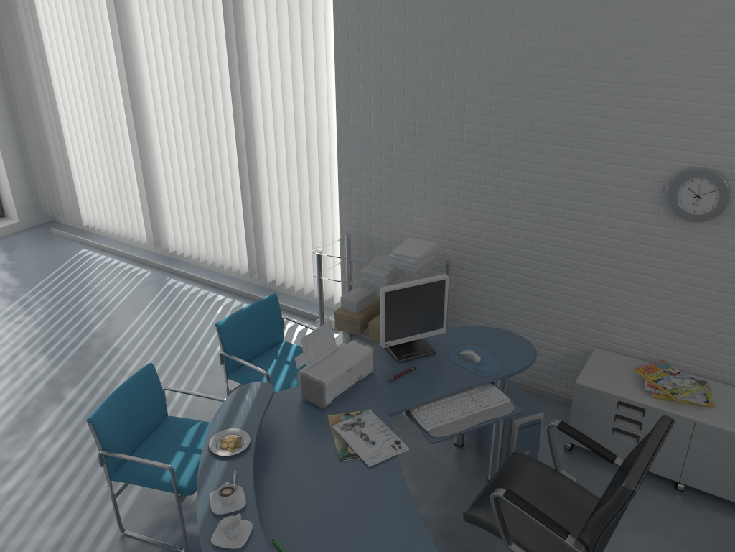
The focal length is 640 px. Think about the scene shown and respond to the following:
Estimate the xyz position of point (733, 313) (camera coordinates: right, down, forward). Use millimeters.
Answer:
(1951, 201, 3396)

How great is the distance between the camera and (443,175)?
404 cm

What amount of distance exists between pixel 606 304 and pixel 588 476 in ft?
3.26

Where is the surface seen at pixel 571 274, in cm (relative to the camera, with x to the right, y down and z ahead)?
(122, -1, 382)

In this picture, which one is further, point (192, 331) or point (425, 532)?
point (192, 331)

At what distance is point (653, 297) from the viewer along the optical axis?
3597 mm

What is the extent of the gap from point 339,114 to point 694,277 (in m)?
2.40

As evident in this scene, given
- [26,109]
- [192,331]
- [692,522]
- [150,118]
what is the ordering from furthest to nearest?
[26,109], [150,118], [192,331], [692,522]

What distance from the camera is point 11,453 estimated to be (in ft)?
12.3

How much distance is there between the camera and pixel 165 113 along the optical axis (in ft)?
17.4

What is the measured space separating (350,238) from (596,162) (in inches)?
68.2

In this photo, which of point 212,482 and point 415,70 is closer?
point 212,482

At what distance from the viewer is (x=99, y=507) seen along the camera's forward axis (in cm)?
337

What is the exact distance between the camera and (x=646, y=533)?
3.19m

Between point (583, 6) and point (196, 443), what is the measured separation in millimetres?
2961

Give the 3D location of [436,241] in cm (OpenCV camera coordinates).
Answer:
(46, -23, 426)

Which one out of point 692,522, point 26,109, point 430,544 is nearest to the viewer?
point 430,544

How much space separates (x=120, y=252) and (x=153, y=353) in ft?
6.48

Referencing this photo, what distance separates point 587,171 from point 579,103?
0.37m

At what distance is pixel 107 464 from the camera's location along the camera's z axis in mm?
3035

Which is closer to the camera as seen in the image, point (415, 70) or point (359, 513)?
point (359, 513)

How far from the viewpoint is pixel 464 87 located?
374cm

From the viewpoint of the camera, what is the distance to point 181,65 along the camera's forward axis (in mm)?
4970
